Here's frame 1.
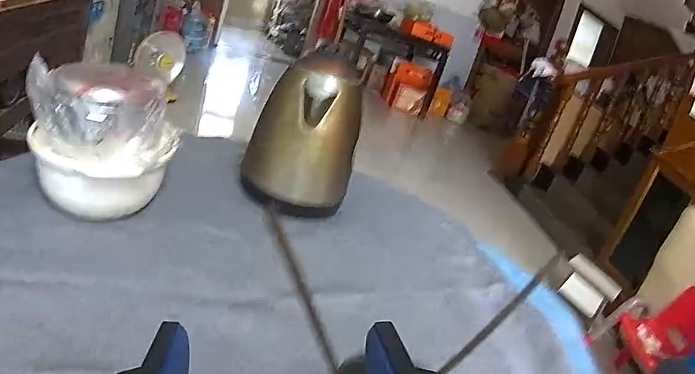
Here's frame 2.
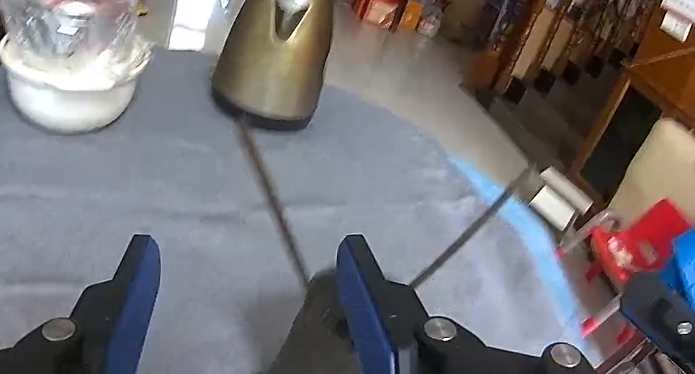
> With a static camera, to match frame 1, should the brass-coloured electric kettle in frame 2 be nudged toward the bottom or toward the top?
toward the bottom
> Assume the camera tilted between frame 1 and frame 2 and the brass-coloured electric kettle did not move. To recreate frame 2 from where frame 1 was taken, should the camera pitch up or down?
down
